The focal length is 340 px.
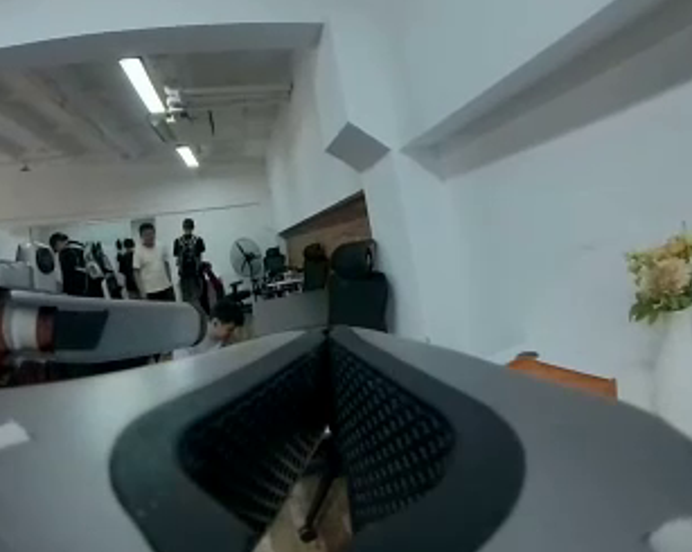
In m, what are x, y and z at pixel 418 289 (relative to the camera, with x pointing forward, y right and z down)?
(1.303, 0.270, 0.056)

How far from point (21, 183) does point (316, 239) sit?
5.57 m

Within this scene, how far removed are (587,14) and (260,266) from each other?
19.372 ft

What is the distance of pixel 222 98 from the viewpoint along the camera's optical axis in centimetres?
313.6

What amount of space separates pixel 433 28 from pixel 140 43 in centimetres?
130.6

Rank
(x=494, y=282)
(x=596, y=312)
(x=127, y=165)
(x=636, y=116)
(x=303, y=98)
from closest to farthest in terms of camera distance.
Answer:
(x=636, y=116)
(x=596, y=312)
(x=494, y=282)
(x=303, y=98)
(x=127, y=165)

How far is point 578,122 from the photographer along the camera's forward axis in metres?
0.67

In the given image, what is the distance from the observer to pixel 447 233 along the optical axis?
1303 mm

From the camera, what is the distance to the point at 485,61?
690mm

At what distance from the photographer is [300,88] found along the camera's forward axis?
2.89m

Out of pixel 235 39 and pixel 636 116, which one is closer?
pixel 636 116

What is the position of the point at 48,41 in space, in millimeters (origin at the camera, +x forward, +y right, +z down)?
(930, -1319, -902)

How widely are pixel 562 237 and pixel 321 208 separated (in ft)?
7.48

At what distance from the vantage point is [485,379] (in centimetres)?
8.6

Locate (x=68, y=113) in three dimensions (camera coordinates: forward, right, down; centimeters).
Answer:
(361.3, -400.2, -201.9)

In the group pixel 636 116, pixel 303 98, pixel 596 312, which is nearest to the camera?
pixel 636 116

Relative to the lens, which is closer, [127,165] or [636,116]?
[636,116]

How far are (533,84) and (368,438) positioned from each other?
962 mm

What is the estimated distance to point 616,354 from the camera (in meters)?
0.76

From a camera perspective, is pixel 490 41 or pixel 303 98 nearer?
pixel 490 41

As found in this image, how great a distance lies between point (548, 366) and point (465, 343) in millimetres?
626

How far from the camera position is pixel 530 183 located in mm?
879

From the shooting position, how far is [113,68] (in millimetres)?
2868
